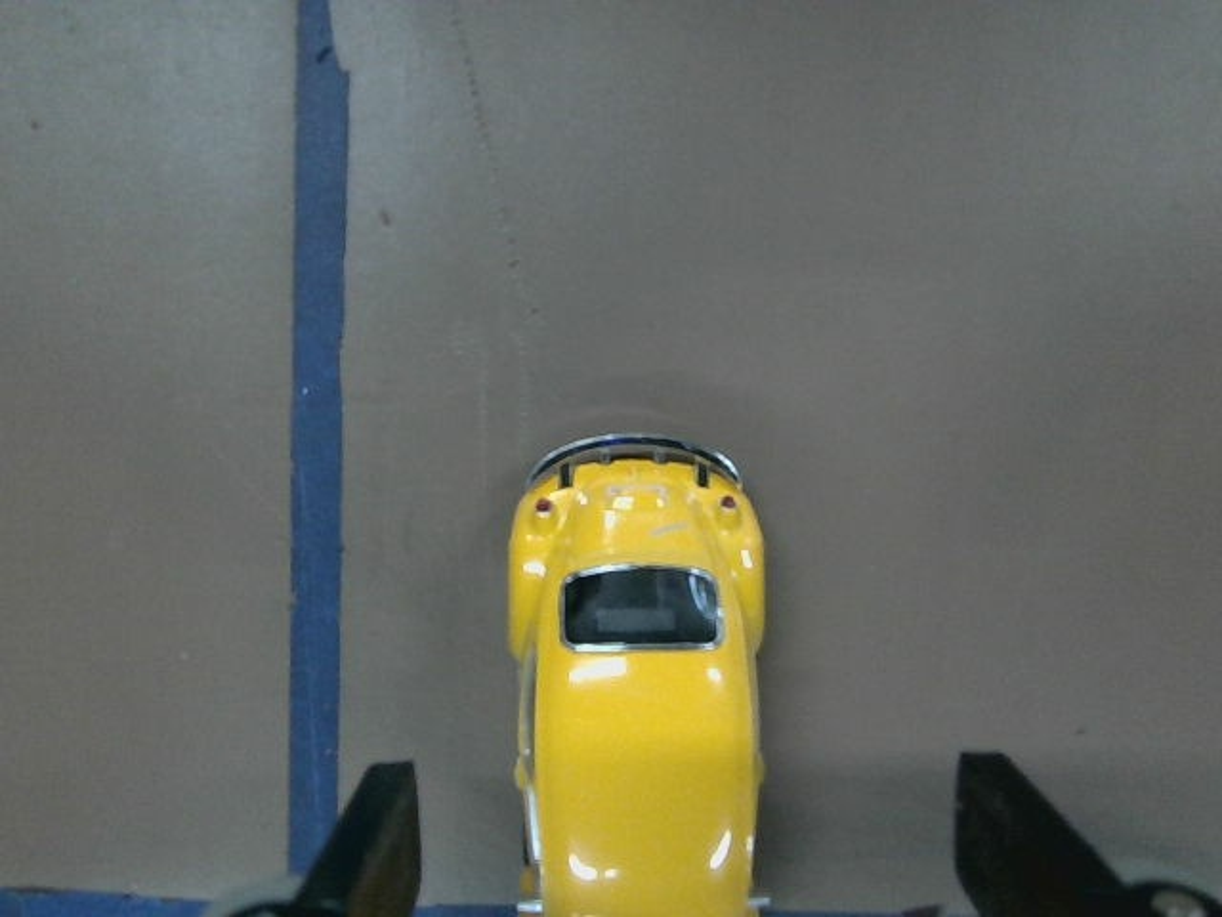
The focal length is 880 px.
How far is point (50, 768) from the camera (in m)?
0.18
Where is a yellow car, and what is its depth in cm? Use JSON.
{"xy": [634, 545], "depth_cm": 15.4}
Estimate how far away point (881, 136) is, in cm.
17.4
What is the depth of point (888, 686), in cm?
18.5
